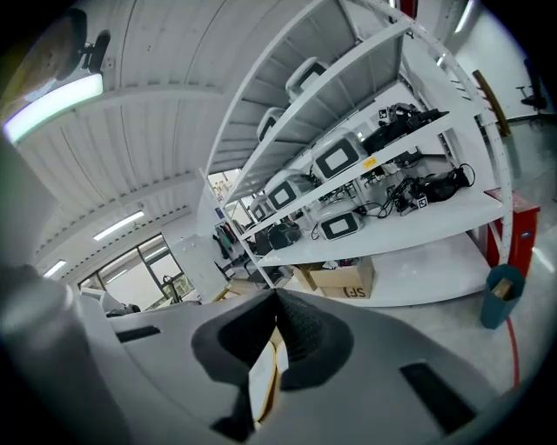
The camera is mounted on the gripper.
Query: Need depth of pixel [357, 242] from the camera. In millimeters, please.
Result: about 732 mm
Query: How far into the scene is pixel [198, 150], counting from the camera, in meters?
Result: about 2.115 m
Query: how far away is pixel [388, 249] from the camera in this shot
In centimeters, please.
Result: about 53.4 cm
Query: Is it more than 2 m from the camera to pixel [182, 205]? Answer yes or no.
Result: yes
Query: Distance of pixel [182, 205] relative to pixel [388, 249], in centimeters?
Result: about 481.5 cm
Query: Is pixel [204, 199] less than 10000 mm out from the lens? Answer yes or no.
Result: yes
